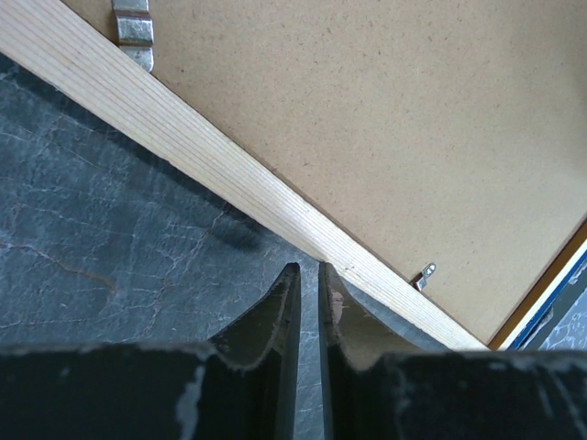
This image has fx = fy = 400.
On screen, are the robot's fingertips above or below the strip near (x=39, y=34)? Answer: In the camera image, the robot's fingertips are below the strip near (x=39, y=34).
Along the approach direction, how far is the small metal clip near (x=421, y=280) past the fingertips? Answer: About 2.4 cm along the axis.
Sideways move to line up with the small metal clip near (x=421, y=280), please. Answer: My estimate is 5.7 cm right.
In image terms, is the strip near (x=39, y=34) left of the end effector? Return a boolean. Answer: True
